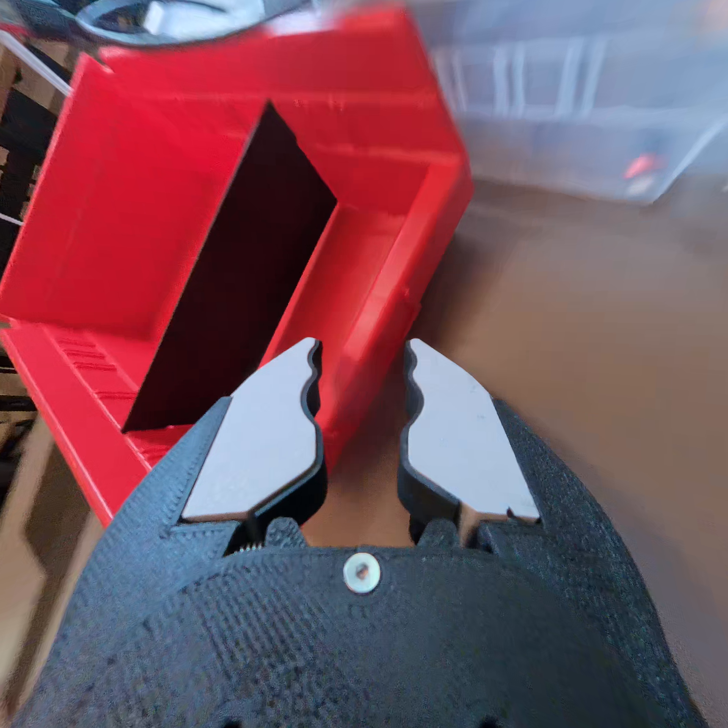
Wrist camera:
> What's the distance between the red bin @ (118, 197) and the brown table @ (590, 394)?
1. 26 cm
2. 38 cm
2
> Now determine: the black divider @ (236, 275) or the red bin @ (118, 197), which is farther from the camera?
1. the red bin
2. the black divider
1
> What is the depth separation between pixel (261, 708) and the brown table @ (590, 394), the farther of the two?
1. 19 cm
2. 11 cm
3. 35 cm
2
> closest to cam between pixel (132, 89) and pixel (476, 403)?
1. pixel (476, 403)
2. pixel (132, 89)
1
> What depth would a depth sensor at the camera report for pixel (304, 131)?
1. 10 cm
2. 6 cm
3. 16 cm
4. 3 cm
3
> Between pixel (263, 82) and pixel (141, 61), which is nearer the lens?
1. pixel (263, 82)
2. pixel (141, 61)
1
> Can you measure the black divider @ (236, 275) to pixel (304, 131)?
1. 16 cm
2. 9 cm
2
